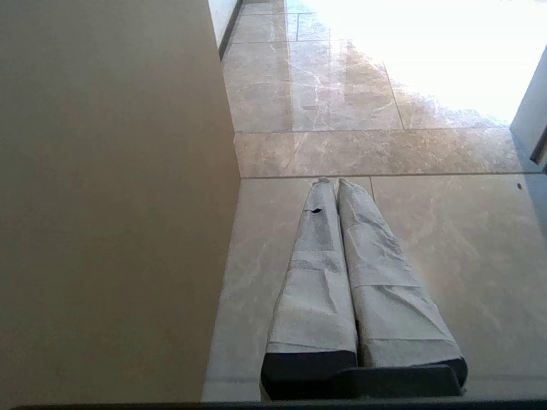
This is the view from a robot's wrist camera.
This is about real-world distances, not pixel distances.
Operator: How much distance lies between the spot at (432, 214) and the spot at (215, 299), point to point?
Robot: Estimated: 62.8 centimeters.
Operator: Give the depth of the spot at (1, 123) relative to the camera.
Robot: I'd estimate 29.5 centimeters.
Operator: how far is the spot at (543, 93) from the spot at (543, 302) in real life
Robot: Approximately 65.3 centimeters.
